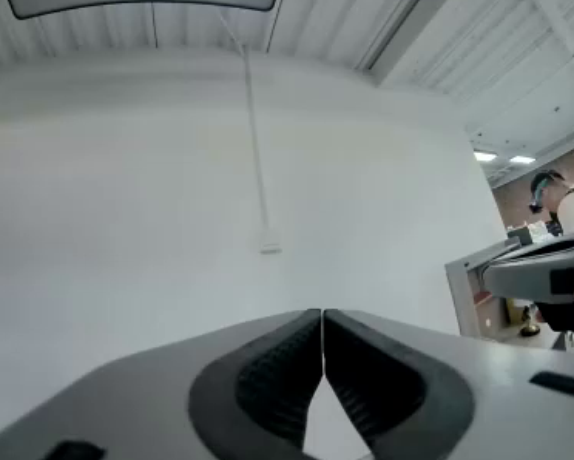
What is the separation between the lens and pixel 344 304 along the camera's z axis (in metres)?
1.04

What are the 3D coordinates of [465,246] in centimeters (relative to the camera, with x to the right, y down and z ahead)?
(118.9, 14.3, 130.7)

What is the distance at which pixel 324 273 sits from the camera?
1.05 m

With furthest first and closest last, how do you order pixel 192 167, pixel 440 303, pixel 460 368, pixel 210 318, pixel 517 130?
pixel 517 130 > pixel 440 303 > pixel 192 167 > pixel 210 318 > pixel 460 368

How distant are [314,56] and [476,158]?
1.64 metres

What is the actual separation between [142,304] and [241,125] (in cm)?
91.9

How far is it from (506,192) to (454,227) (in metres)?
4.57

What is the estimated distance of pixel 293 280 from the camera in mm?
1009

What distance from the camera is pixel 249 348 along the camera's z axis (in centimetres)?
8.1

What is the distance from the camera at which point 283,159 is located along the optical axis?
1.12m

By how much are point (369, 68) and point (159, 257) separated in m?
1.86

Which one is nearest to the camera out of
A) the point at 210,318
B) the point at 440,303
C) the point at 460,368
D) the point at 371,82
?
the point at 460,368

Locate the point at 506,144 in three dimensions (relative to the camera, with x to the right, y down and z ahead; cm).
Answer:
(339.6, -125.2, 250.3)

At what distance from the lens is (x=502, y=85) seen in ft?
4.87

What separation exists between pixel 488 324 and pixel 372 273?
3.136 ft

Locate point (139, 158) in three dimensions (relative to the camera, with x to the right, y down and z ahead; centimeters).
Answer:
(-67.9, -30.5, 96.1)

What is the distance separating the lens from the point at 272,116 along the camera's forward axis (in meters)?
1.17

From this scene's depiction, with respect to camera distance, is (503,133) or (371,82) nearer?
(371,82)

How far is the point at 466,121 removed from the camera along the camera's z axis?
2063 millimetres

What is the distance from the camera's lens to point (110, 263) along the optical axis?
2.781ft

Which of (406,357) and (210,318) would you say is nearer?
(406,357)

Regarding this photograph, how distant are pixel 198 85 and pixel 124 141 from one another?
0.49 m

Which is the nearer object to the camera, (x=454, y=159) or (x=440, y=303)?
(x=440, y=303)
